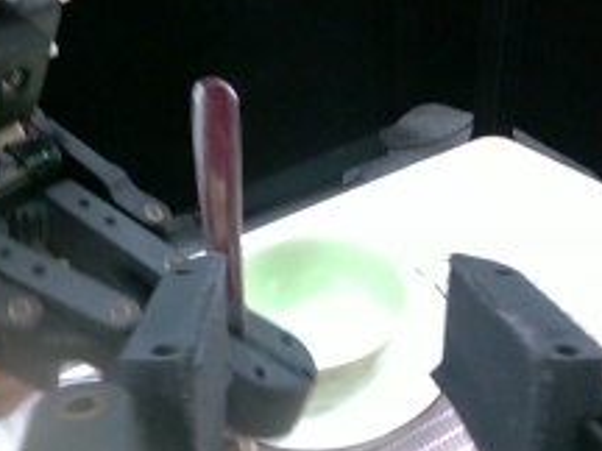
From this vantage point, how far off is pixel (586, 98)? about 1430 mm
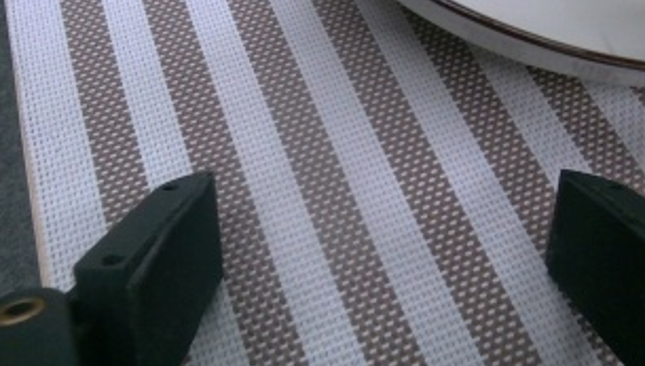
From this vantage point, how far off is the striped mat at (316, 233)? about 107 mm
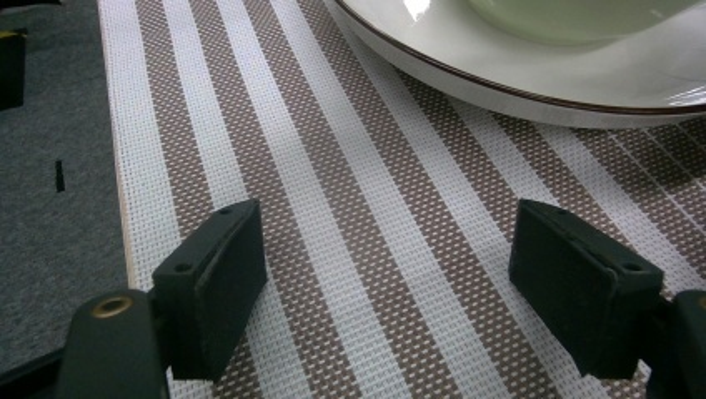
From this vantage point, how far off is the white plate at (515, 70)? about 139 mm
